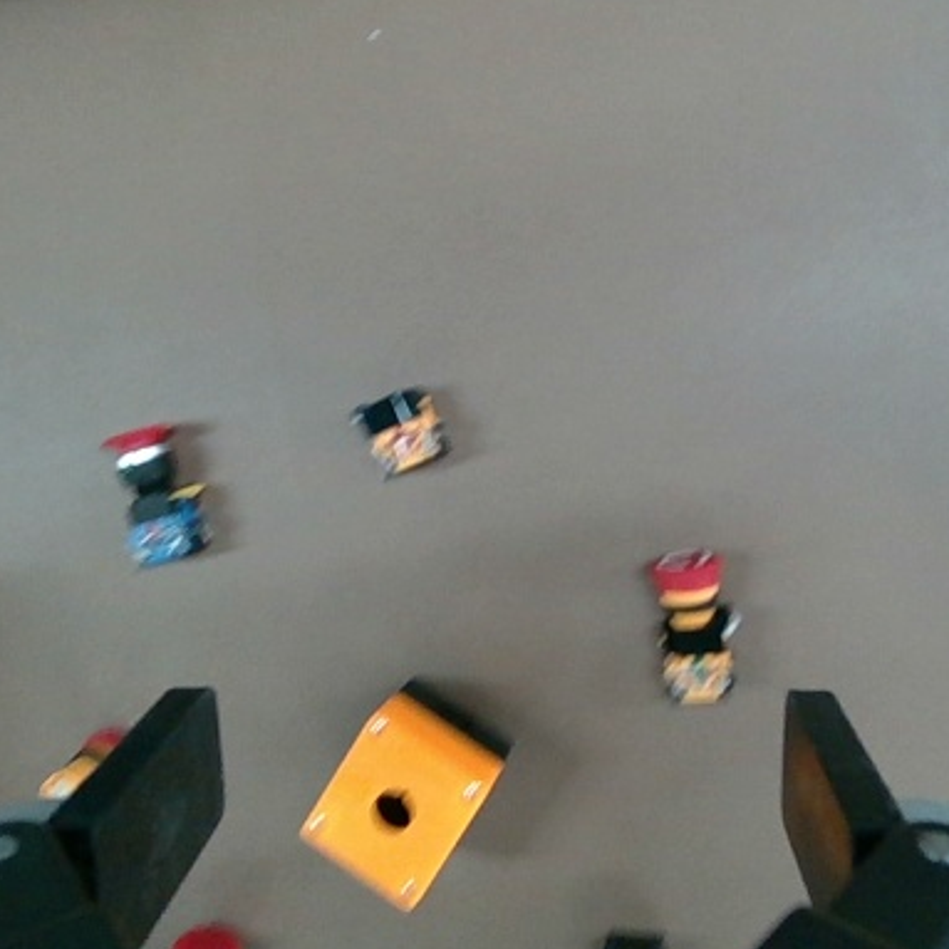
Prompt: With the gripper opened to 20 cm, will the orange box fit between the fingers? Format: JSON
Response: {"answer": true}

